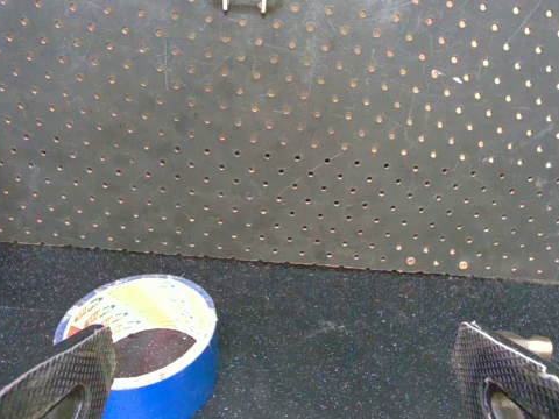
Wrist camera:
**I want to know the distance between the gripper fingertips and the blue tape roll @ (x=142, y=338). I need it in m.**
0.218 meters.

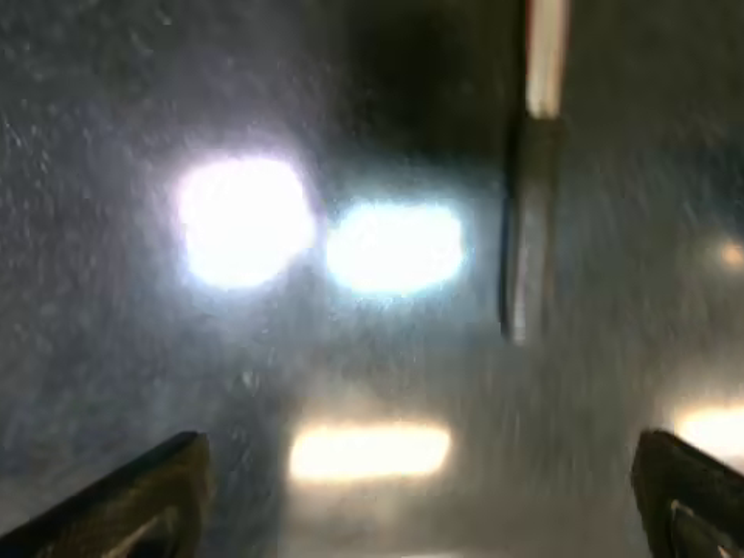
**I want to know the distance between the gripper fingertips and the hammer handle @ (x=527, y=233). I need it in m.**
0.110 meters.

